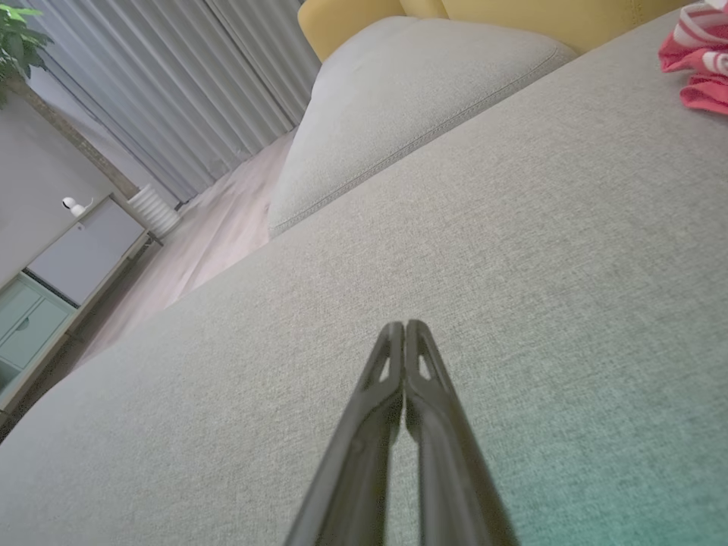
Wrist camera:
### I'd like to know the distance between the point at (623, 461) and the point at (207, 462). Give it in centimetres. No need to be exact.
20 centimetres

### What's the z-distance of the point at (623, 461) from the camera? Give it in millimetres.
104 millimetres

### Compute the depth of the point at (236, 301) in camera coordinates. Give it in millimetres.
338 millimetres

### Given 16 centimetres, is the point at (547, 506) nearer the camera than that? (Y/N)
Y

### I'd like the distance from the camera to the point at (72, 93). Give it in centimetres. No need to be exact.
346 centimetres

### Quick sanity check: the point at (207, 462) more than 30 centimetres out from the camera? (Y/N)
N

